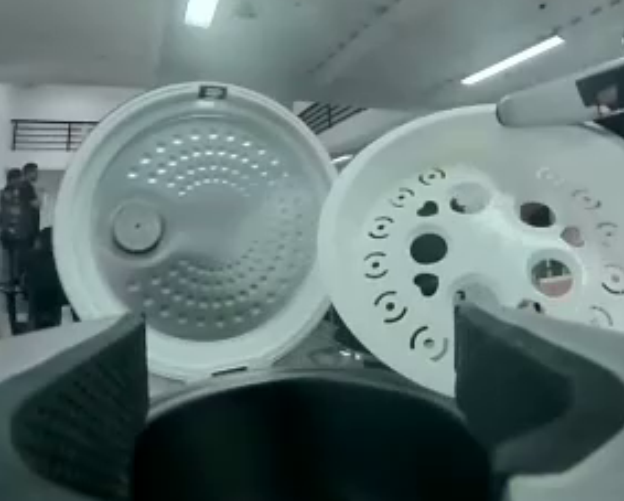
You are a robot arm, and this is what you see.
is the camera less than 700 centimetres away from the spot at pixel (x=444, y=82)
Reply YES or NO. YES.
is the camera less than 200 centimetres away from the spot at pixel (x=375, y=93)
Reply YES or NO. NO.
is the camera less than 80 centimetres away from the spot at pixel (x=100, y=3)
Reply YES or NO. NO.
